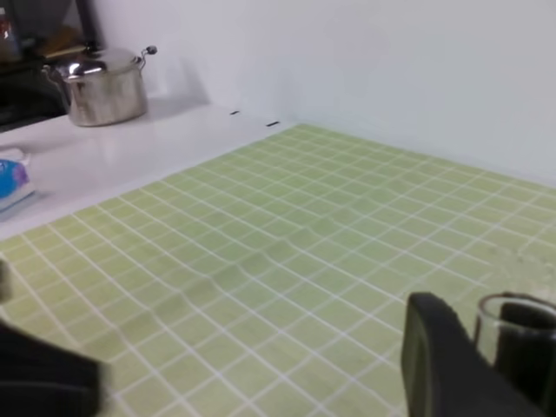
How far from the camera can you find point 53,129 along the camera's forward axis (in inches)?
47.76

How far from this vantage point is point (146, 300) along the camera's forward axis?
59.2 cm

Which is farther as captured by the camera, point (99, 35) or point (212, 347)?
point (99, 35)

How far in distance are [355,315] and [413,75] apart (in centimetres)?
47.1

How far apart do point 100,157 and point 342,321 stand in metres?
0.67

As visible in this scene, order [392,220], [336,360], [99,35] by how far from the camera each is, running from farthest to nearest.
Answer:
[99,35] → [392,220] → [336,360]

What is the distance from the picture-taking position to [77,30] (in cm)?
160.8

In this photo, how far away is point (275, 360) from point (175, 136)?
70.6 centimetres

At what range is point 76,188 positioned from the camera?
0.90 metres

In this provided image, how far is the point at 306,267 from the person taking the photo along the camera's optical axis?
2.033 feet

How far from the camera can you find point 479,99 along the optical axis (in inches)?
30.50

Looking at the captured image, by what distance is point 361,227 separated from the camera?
688 millimetres

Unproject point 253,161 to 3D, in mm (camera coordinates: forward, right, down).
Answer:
(927, -27, -110)

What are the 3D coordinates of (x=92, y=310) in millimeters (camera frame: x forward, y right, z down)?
(584, -193, 95)

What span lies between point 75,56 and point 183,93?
271mm

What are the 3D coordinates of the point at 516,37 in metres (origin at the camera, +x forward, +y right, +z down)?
(0.700, 0.326, -0.245)

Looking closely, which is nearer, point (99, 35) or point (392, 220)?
point (392, 220)

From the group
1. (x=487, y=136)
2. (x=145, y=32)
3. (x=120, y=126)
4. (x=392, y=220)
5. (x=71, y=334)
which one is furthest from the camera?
(x=145, y=32)

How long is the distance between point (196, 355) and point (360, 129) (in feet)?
1.97

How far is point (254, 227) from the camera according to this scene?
2.348ft

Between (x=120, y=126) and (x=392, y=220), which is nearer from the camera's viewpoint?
(x=392, y=220)

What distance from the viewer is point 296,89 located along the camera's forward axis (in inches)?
41.48

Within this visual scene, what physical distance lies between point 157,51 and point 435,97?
0.82m
